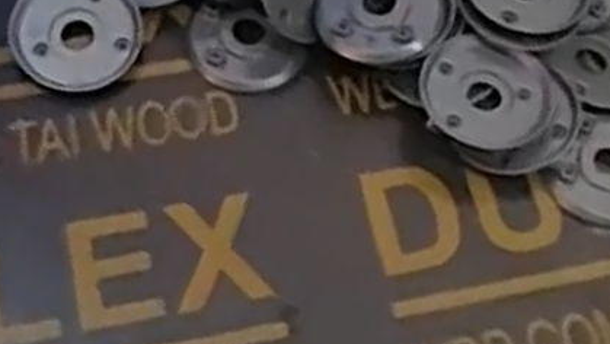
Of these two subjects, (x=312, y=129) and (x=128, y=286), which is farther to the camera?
(x=312, y=129)

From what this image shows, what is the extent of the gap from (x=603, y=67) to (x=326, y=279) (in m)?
0.127

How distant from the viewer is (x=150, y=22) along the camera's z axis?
15.09 inches

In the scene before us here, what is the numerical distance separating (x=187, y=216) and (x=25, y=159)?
0.183 ft

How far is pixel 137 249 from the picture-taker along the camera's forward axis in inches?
13.62

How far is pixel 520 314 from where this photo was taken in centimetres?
35.2

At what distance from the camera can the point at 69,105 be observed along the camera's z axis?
0.367 meters

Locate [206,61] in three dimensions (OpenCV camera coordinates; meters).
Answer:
(-0.034, -0.037, 0.379)

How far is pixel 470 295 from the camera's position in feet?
1.156

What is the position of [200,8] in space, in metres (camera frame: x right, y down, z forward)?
(-0.036, -0.056, 0.382)

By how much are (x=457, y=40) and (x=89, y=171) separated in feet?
0.420

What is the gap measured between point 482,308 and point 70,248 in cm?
12.9

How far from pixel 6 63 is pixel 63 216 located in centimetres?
6.1

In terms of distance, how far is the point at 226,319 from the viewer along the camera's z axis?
0.340 metres

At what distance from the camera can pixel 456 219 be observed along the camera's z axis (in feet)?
1.189

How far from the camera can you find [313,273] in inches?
13.73

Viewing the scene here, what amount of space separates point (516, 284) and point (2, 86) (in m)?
0.179

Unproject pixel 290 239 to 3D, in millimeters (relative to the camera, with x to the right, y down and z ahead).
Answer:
(-5, 21, 353)

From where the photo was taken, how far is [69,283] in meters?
0.337
